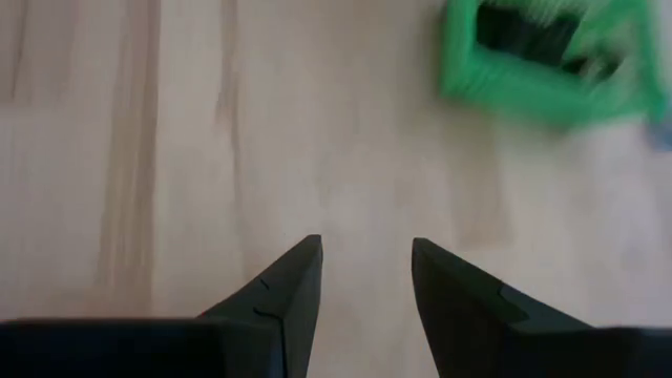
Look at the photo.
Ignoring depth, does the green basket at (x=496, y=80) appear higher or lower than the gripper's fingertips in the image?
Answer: higher
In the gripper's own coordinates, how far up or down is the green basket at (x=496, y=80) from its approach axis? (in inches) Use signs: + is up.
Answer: 1.8
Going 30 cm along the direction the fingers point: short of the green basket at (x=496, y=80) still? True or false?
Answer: false
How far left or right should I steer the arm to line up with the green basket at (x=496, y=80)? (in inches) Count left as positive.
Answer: -3.7
